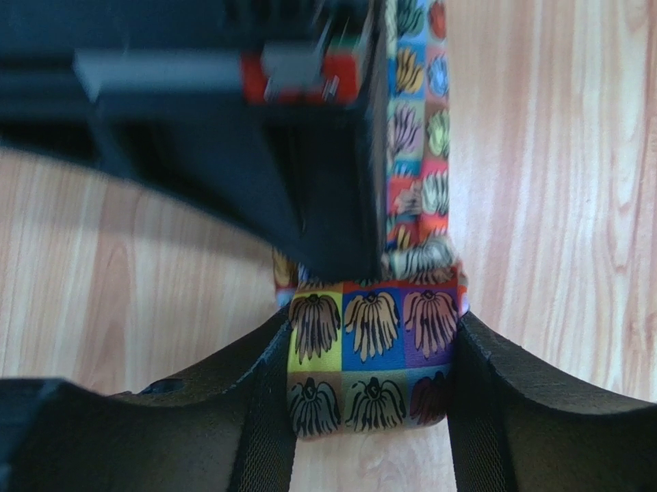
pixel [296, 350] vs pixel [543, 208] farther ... pixel [543, 208]
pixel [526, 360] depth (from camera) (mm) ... 87
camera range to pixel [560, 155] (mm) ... 169
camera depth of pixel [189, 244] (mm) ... 168
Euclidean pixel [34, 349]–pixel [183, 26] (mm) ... 143
